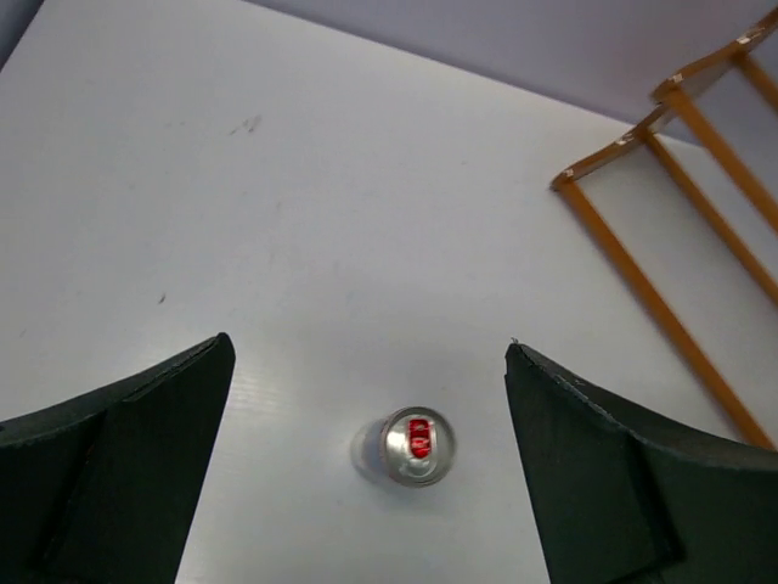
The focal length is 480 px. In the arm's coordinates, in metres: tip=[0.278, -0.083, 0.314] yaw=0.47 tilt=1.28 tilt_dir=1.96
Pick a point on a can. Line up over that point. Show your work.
Can: at (406, 447)
Spot straight below the gripper: (292, 439)
Gap right in the image ≈ 0.065 m
Gap up in the image ≈ -0.014 m
Image right, in the arm's axes = (cos(yaw), sin(yaw)) = (cos(0.47), sin(0.47)) = (0.892, 0.453)
Image up, in the arm's axes = (-sin(yaw), cos(yaw)) = (-0.453, 0.892)
Move = gap right × image right + gap up × image up = 0.065 × (0.892, 0.453) + (-0.014) × (-0.453, 0.892) = (0.064, 0.017) m
Target = tip + move = (0.278, -0.083) + (0.064, 0.017) = (0.342, -0.066) m
Distance to move = √(0.064² + 0.017²) = 0.066 m
Lined up already (within 0.02 m)? 0.066 ≥ 0.02, so no
